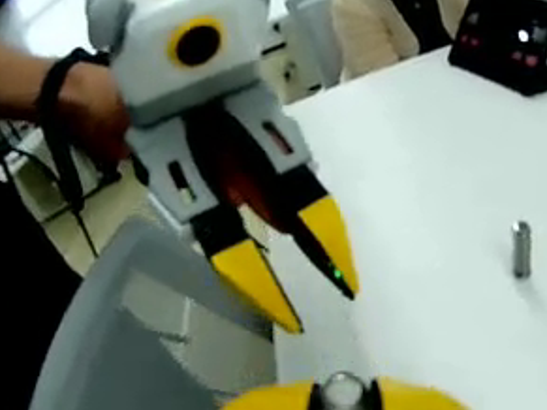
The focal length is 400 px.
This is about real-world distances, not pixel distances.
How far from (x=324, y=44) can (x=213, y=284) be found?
1483 millimetres

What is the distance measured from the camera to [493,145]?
41.7cm

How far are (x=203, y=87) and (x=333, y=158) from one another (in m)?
0.376

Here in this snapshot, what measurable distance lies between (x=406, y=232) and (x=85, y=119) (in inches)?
12.17

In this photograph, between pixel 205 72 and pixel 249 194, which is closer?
pixel 205 72

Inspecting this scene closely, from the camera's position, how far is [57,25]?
405.7 cm

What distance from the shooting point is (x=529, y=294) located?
0.858 ft

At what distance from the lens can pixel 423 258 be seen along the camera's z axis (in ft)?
1.131

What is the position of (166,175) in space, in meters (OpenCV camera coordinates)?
(-0.053, -0.014, 0.188)

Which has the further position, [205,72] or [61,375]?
[61,375]

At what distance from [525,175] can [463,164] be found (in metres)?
0.078

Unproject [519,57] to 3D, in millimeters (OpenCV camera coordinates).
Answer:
(354, -220, 468)

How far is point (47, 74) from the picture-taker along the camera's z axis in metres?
0.268

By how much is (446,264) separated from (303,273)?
145 mm

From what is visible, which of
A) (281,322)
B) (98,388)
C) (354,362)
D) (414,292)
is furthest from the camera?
(414,292)

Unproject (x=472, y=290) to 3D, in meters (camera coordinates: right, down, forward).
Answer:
(0.163, 0.073, 0.293)

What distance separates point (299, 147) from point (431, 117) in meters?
0.402

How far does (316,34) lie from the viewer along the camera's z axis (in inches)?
62.18

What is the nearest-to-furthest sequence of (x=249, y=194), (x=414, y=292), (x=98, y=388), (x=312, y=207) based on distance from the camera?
(x=312, y=207), (x=249, y=194), (x=98, y=388), (x=414, y=292)

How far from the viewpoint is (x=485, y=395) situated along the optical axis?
0.729 ft

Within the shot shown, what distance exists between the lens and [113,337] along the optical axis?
29.0 cm

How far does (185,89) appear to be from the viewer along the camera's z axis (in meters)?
0.188

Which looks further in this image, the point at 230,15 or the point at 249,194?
the point at 249,194
